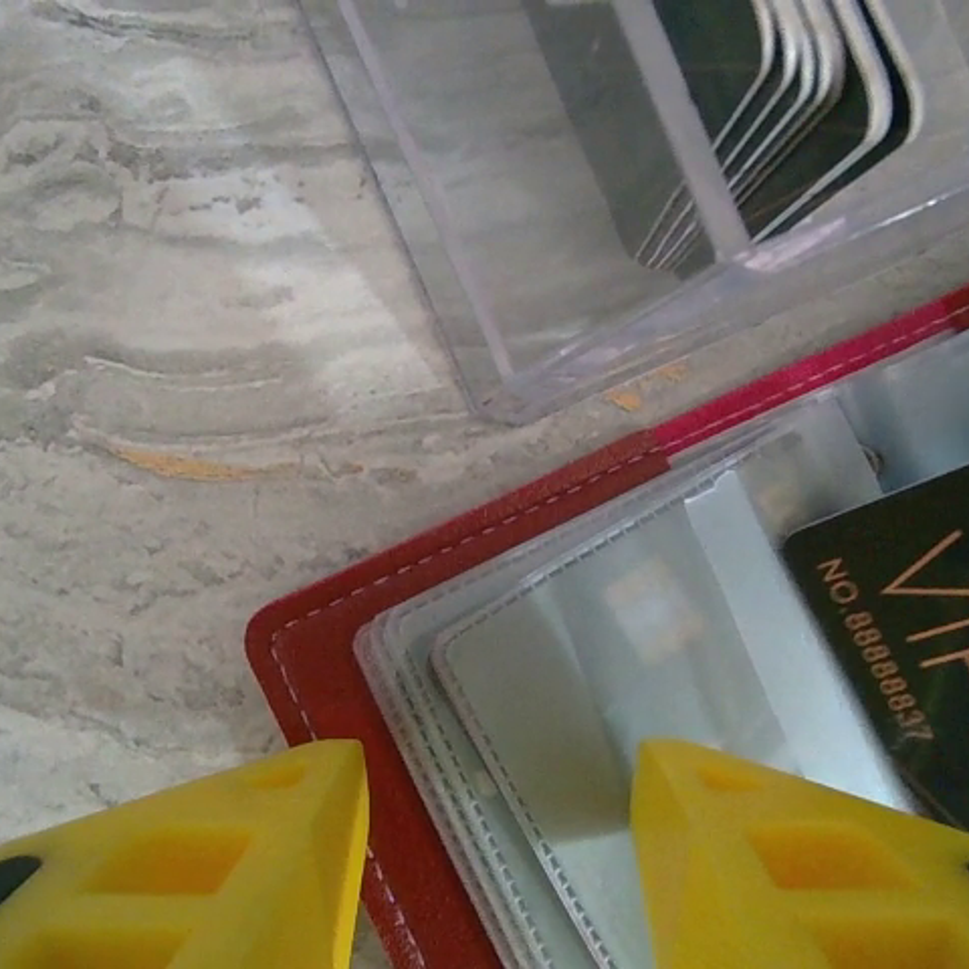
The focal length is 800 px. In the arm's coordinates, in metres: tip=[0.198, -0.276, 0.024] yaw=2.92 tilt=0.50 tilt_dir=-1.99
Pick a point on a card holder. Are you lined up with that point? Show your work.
Card holder: at (338, 649)
Where the gripper would land: (496, 775)
Gap right in the image ≈ -0.020 m
Gap up in the image ≈ 0.015 m
Image right, in the arm's axes = (cos(yaw), sin(yaw)) = (cos(2.92), sin(2.92)) = (-0.976, 0.220)
Image up, in the arm's axes = (-sin(yaw), cos(yaw)) = (-0.220, -0.976)
Move = gap right × image right + gap up × image up = -0.020 × (-0.976, 0.220) + 0.015 × (-0.220, -0.976) = (0.016, -0.019) m
Target = tip + move = (0.198, -0.276) + (0.016, -0.019) = (0.214, -0.295) m
Distance to move = √(0.016² + (-0.019)²) = 0.025 m
Lined up (within 0.02 m)? 0.025 ≥ 0.02, so no
